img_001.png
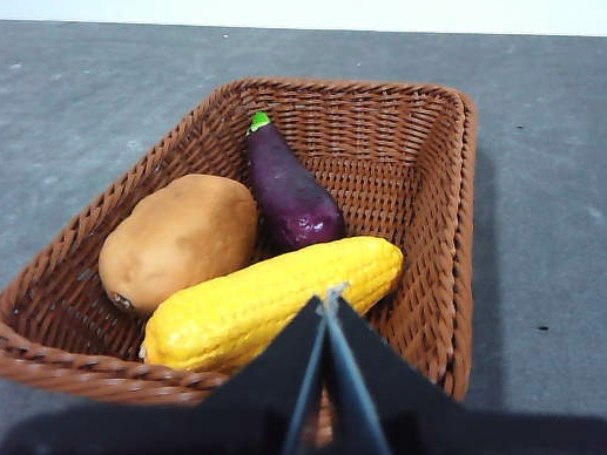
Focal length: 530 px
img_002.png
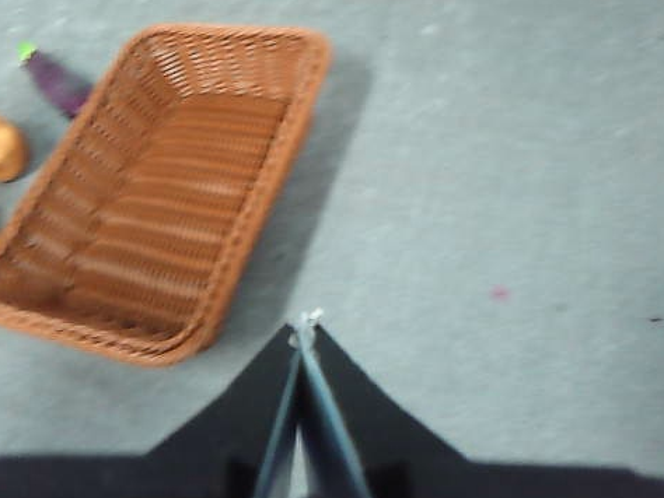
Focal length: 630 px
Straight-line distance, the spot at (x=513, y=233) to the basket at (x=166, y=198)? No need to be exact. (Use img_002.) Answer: Straight line: 273 mm.
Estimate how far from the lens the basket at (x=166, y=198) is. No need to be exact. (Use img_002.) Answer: The basket at (x=166, y=198) sits about 515 mm away.
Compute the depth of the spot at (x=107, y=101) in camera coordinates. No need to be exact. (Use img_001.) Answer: Somewhere near 550 mm.
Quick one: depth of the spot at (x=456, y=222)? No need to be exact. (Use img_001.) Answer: 247 mm or so.
